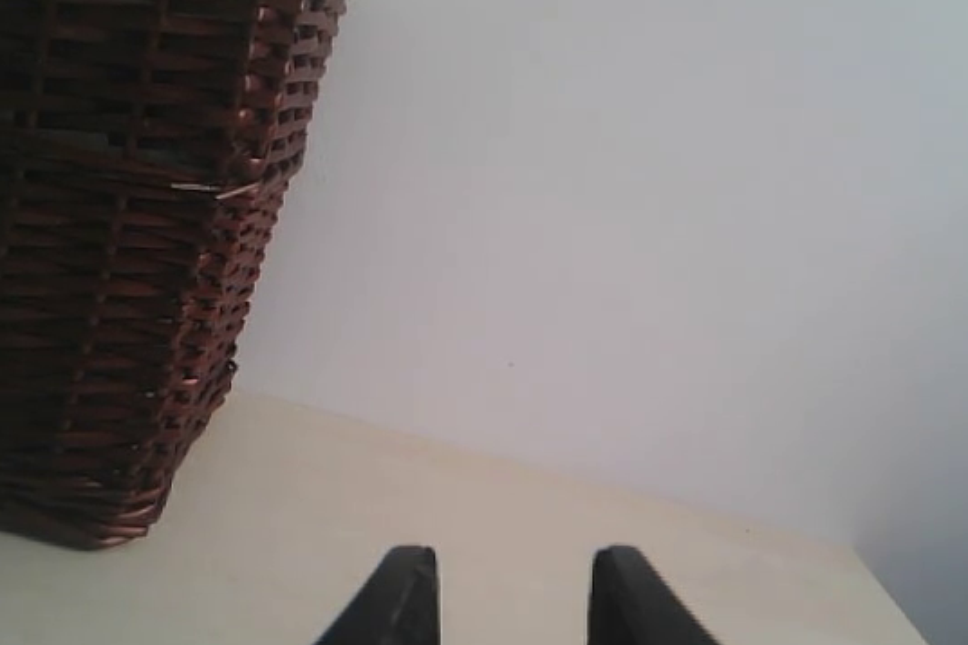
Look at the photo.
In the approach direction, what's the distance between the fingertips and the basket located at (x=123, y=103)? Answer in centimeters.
28.9 centimeters

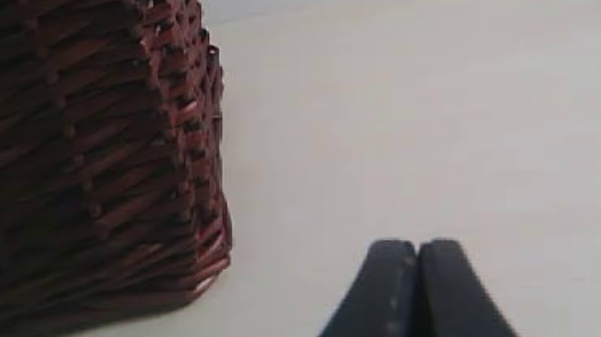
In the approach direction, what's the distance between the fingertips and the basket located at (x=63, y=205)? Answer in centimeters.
19.7 centimeters

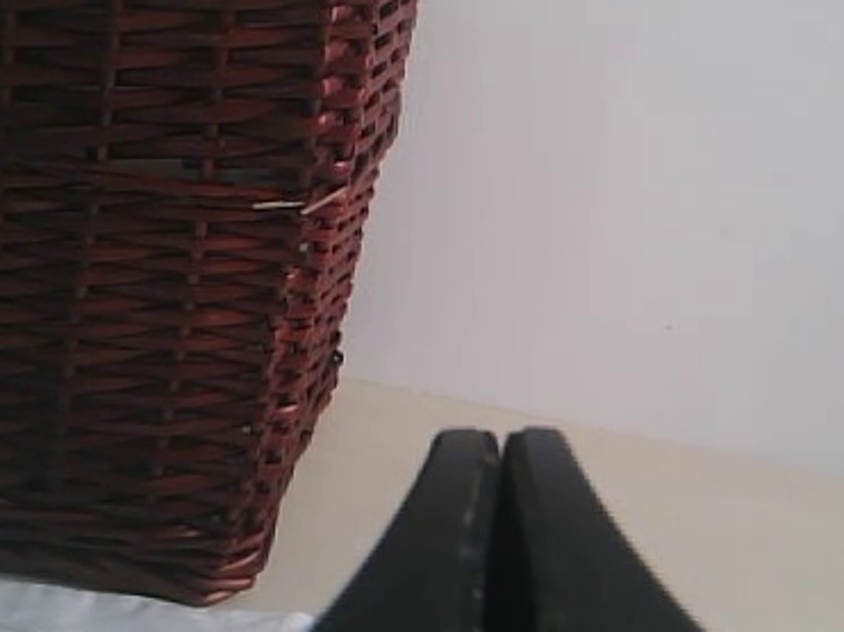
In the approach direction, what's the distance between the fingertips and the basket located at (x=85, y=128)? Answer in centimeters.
32.1 centimeters

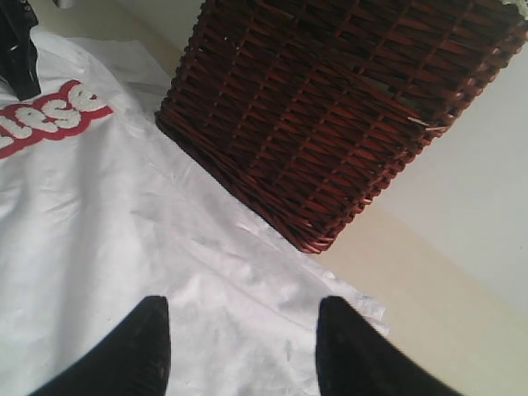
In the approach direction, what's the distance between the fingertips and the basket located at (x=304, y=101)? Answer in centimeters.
36.5 centimeters

